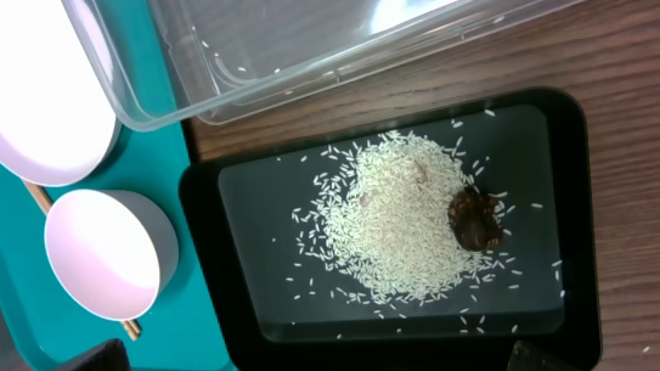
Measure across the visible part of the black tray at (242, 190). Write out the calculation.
Physical size ≈ 27.2 cm
Opposite edges: (200, 264), (591, 226)
Size in the image = √((591 − 200)² + (264 − 226)²) = 393 px
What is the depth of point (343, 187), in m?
0.301
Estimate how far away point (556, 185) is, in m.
0.257
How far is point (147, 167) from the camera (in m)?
0.352
